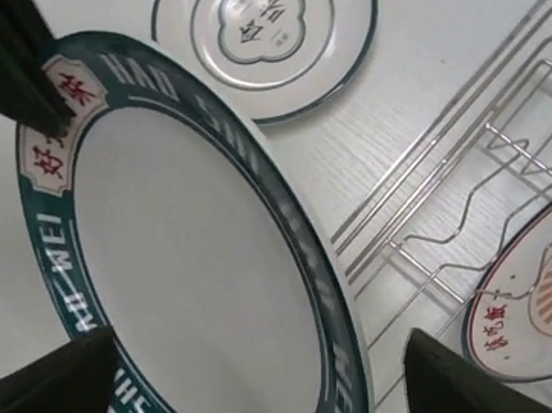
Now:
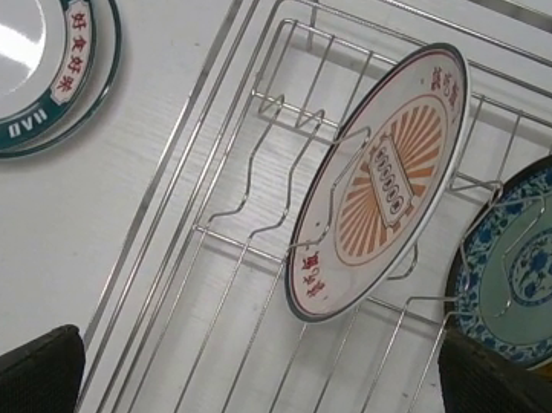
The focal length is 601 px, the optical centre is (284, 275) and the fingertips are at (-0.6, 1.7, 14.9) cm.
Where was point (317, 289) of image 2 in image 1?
[497, 345]
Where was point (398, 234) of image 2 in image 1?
out of view
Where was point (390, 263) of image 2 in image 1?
out of view
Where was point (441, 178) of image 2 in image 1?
out of view
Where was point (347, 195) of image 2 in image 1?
out of view
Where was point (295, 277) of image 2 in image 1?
[475, 324]
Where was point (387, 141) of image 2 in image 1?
out of view
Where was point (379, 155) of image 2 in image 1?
out of view
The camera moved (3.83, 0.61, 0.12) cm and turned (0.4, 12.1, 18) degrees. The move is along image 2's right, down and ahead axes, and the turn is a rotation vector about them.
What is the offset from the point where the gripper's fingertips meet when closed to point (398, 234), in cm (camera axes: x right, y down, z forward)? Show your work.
In image 1: out of view, so can't triangulate
Depth: about 31.8 cm
Right of the camera = (x - centre x) * depth / focal length = (398 - 284) * 31.8 / 601 = 6.0 cm
Down from the camera = (y - centre y) * depth / focal length = (234 - 275) * 31.8 / 601 = -2.2 cm
From the fingertips = (right, down, depth) - fingertips = (6.0, -2.2, 31.8) - (-0.6, 1.7, 14.9) = (6.6, -3.9, 16.9) cm
Between the fingers? no
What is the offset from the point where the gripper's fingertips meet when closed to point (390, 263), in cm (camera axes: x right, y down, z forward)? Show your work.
In image 1: out of view, so can't triangulate
Depth: about 28.8 cm
Right of the camera = (x - centre x) * depth / focal length = (390 - 284) * 28.8 / 601 = 5.1 cm
Down from the camera = (y - centre y) * depth / focal length = (263 - 275) * 28.8 / 601 = -0.6 cm
From the fingertips = (right, down, depth) - fingertips = (5.1, -0.6, 28.8) - (-0.6, 1.7, 14.9) = (5.7, -2.3, 13.9) cm
Between the fingers? no
